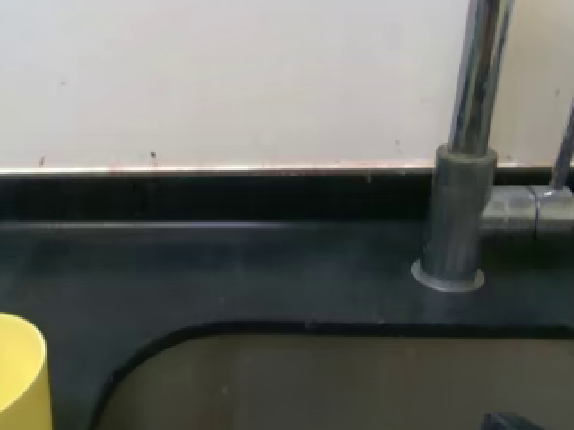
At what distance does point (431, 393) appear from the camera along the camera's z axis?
34.1cm

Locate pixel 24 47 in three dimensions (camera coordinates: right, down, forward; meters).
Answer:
(-0.213, -0.137, 0.450)

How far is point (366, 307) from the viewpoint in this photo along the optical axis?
0.397 metres

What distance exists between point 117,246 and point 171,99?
0.129m

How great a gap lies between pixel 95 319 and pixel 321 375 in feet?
0.495

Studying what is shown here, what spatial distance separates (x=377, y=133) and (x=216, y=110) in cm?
13.3

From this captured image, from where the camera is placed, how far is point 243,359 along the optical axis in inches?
14.09

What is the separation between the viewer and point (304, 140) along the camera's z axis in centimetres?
49.9

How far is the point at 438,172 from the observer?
0.403 meters

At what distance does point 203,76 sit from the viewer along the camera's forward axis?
1.546 ft

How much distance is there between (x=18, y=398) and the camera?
20.5 centimetres

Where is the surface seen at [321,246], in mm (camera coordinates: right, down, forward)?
(25, 25, 468)

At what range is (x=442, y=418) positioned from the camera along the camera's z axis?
1.069 ft

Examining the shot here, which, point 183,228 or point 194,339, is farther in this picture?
point 183,228

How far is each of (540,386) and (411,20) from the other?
0.271 m

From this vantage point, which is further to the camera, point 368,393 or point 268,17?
point 268,17

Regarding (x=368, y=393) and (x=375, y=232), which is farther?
(x=375, y=232)

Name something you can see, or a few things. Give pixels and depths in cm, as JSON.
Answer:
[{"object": "faucet", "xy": [478, 110], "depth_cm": 38.4}]
